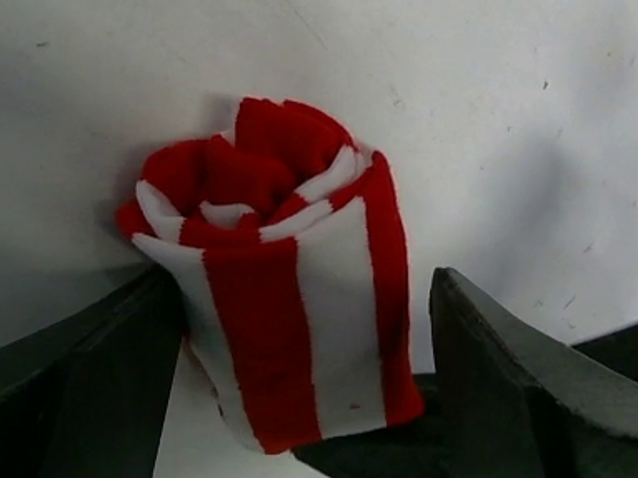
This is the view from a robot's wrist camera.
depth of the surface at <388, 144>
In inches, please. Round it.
7
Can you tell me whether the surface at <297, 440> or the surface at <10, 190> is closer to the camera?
surface at <10, 190>
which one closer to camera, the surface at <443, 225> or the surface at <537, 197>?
surface at <443, 225>
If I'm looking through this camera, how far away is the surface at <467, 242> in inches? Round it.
9
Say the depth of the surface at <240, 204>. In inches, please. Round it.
5
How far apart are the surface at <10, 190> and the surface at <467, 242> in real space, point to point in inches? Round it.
6
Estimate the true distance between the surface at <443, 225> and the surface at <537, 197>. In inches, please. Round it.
2
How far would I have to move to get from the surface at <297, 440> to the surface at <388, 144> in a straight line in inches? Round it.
3
